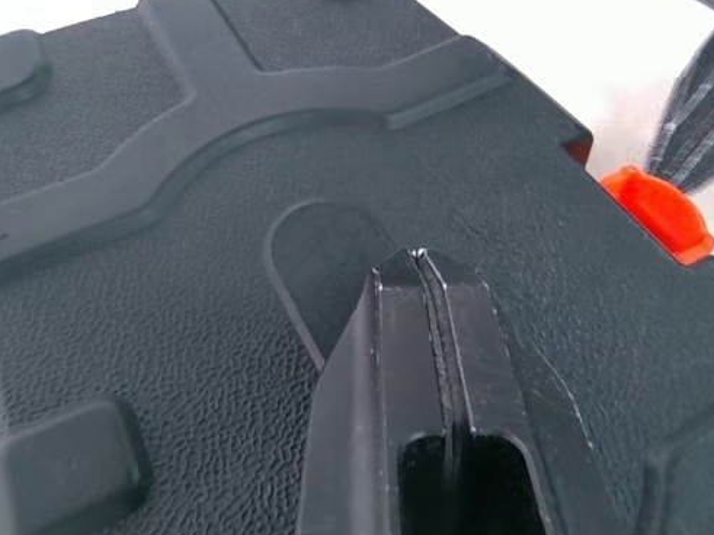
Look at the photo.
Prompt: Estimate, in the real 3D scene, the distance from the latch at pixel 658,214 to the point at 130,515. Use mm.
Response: 123 mm

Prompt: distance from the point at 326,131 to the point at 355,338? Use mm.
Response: 87 mm

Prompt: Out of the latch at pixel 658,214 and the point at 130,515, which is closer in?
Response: the point at 130,515

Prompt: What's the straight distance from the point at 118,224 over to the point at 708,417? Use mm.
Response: 124 mm

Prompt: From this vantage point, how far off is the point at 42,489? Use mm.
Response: 101 mm

